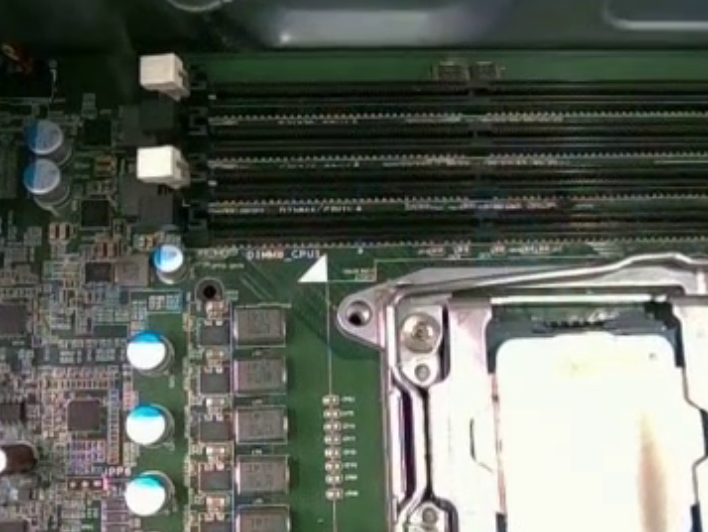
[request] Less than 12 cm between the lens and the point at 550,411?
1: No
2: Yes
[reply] 1: No
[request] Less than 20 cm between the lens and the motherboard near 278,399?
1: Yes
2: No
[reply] 1: Yes
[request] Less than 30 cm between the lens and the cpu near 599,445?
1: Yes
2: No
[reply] 1: Yes
